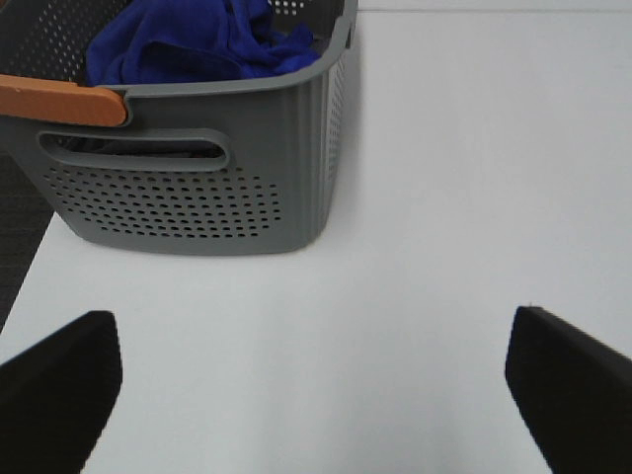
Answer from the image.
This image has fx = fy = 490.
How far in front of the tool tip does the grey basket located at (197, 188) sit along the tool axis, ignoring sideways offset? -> 228 millimetres forward.
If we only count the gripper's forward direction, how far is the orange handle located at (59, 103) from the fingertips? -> Around 175 millimetres forward.
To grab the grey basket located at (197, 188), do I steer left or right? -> Left, judging by the image.
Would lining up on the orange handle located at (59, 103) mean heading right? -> No.
